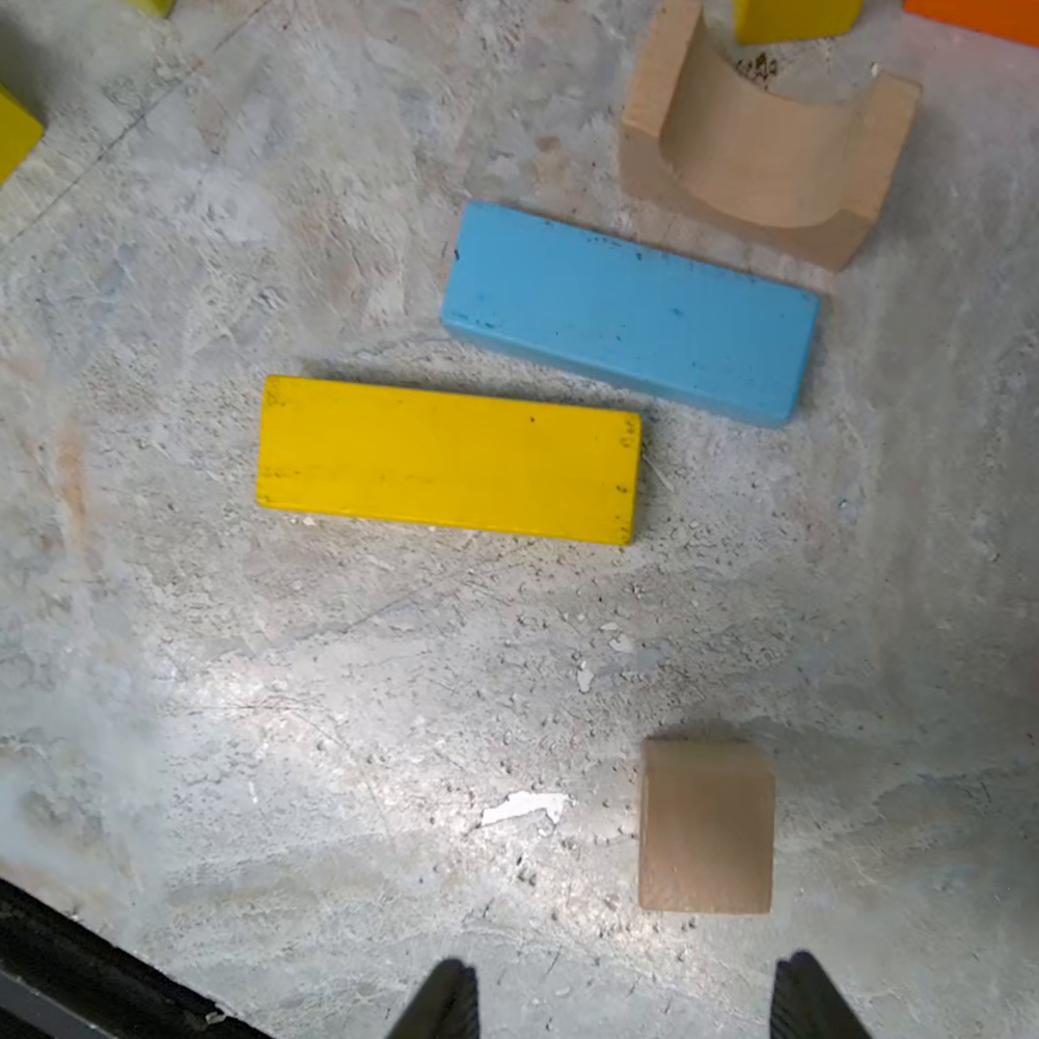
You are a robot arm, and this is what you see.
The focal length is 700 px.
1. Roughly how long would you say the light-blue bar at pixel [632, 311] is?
88 mm
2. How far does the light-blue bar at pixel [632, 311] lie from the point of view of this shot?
166 mm
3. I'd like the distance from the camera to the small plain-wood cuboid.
155 mm
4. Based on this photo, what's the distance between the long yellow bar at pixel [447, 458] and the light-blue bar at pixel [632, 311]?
55 mm
